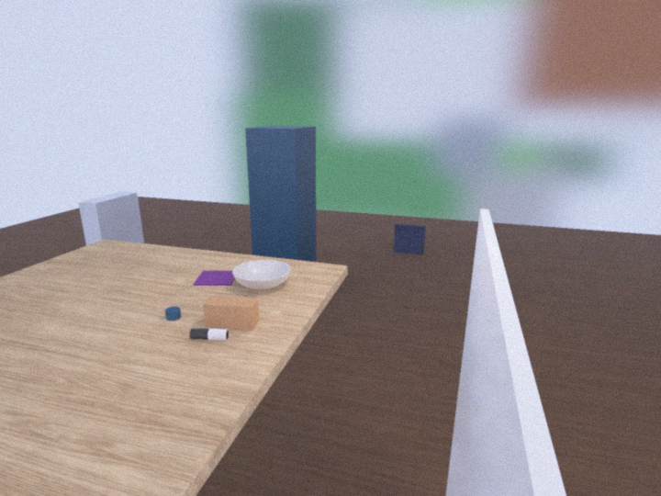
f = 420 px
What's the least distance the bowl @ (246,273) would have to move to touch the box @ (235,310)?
12 cm.
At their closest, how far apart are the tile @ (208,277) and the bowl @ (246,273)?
2 cm.
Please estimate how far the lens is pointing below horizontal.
18 degrees.
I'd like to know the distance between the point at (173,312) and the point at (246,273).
25 cm.
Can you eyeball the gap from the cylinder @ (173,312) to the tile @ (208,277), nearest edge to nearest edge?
15 cm.
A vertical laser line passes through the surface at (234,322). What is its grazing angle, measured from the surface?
0 degrees.
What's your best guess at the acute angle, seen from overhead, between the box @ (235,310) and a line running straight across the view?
8 degrees.
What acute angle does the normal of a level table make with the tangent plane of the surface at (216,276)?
90 degrees.
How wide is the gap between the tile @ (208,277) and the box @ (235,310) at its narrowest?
17 cm.
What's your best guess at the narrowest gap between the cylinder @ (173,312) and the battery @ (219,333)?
8 cm.
